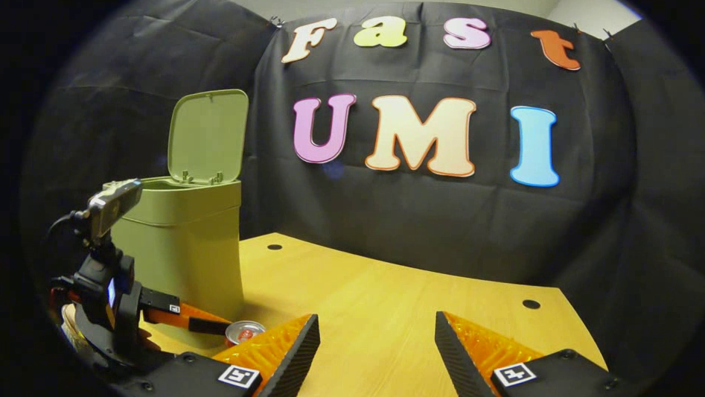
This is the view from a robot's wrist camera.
Query: Find the depth of the bin at (193, 242). [cm]
Result: 24.1 cm or so.
Query: Is it more than 120 cm from the camera to pixel (534, 132)? Answer yes or no.
Result: No
Query: What distance is pixel (362, 111) from the camera at, in cm?
Result: 80.0 cm, roughly.
